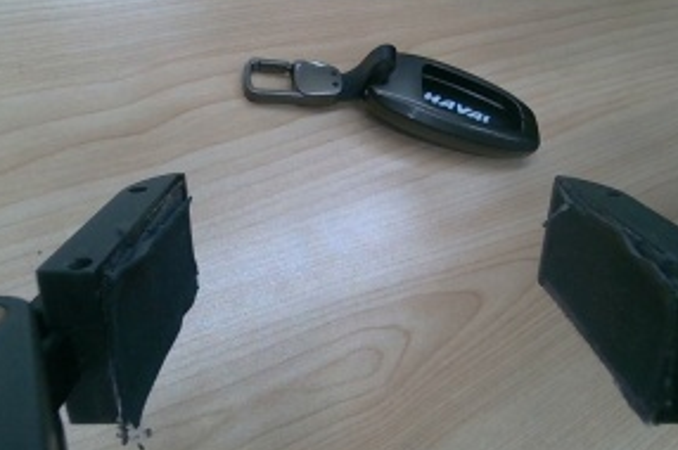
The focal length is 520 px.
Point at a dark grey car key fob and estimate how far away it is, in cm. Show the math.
Location: (432, 100)
Endpoints: (262, 59), (536, 124)
Apparent span = √((536 − 262)² + (124 − 59)²) = 282 px
Actual span ≈ 13.1 cm
Distance from the camera = focal length × actual span / apparent span = 520 × 13.1 / 282 = 24.2 cm
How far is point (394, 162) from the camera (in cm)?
22.5
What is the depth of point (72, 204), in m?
0.17
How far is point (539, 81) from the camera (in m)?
0.29
